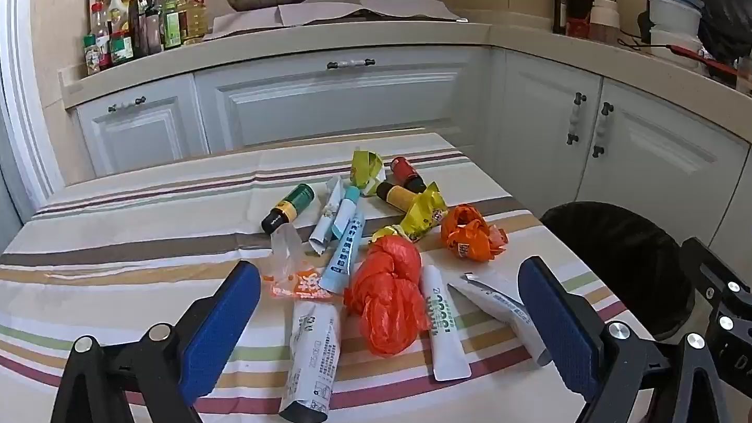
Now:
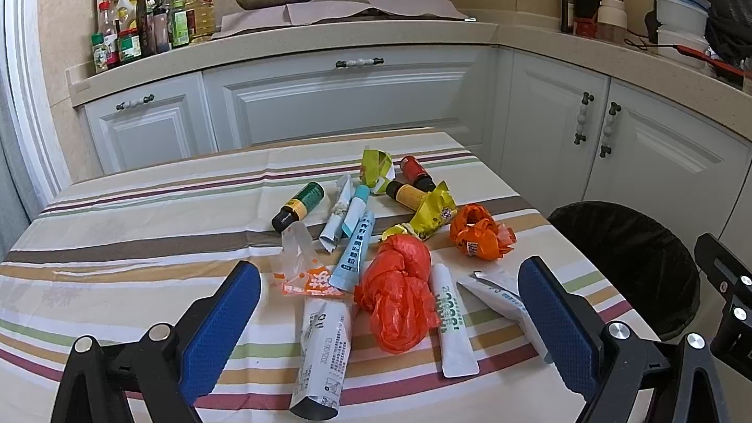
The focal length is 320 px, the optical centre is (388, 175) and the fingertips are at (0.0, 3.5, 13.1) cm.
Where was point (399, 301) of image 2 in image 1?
[389, 304]
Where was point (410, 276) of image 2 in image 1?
[400, 278]
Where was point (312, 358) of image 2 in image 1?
[301, 361]
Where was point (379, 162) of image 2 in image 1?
[369, 164]
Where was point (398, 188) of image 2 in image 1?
[388, 189]
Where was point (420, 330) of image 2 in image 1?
[410, 333]
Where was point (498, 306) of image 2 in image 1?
[490, 308]
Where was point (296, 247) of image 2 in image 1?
[285, 249]
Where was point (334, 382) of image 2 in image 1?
[323, 386]
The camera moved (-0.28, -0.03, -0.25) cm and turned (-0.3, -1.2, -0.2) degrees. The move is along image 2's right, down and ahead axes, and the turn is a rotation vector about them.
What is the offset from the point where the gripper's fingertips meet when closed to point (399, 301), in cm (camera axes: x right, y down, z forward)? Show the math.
Same point in image 1: (389, 304)
Lens distortion: small
With the camera's turn undone = (389, 304) rotated by (0.3, 1.2, 0.2) degrees = (395, 302)
Disparity in x = 395 − 399 = -4 px, too small to triangulate
Depth by eye ≈ 18.3 cm
Right of the camera ≈ 0.7 cm
Down from the camera ≈ 7.6 cm
From the fingertips = (right, down, depth) − fingertips = (0.7, 7.6, 18.3) − (0.0, 3.5, 13.1) = (0.7, 4.1, 5.2) cm
Between the fingers? no
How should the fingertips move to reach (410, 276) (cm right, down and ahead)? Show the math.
Same point in image 1: (400, 278)
Lens distortion: small
With the camera's turn undone = (400, 278) rotated by (0.3, 1.2, 0.2) degrees = (406, 276)
Disparity in x = 406 − 410 = -4 px, too small to triangulate
Depth by eye ≈ 21.5 cm
Right of the camera ≈ 1.6 cm
Down from the camera ≈ 7.0 cm
From the fingertips = (right, down, depth) − fingertips = (1.6, 7.0, 21.5) − (0.0, 3.5, 13.1) = (1.6, 3.5, 8.4) cm
Between the fingers? no
